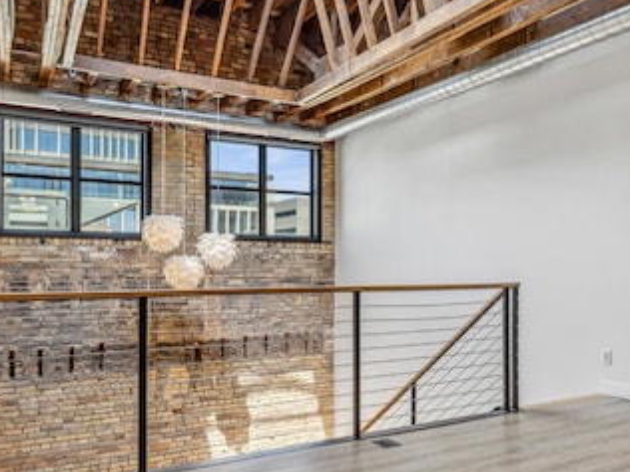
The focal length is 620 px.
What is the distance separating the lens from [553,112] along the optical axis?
5326 millimetres

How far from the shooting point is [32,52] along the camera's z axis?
289 inches

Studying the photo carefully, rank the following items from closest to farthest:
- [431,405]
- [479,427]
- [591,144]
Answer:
1. [479,427]
2. [591,144]
3. [431,405]

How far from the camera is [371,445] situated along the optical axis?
12.4 ft

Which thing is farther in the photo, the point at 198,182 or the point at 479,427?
the point at 198,182

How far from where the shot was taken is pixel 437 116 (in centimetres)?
694

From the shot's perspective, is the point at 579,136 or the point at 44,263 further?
the point at 44,263

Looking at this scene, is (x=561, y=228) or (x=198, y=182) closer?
(x=561, y=228)

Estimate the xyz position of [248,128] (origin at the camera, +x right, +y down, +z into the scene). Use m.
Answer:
(-0.80, -1.34, 7.99)

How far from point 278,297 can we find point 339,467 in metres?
5.10

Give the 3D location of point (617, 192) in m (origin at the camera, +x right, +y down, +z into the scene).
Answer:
(2.39, -0.35, 4.68)

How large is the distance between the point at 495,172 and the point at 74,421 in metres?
5.30

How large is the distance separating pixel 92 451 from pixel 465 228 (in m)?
4.81

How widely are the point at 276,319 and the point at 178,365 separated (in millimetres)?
1357

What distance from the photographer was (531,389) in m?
5.45

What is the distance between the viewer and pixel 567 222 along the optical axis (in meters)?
5.14

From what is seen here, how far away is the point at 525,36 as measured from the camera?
5244mm

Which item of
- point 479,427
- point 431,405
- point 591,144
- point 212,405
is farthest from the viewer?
point 212,405

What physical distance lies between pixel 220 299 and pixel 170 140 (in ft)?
6.83

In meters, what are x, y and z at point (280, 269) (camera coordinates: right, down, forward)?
(-0.44, 0.47, 8.65)

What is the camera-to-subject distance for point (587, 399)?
4631mm

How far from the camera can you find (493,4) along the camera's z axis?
4290mm

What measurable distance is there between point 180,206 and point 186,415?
2569 mm
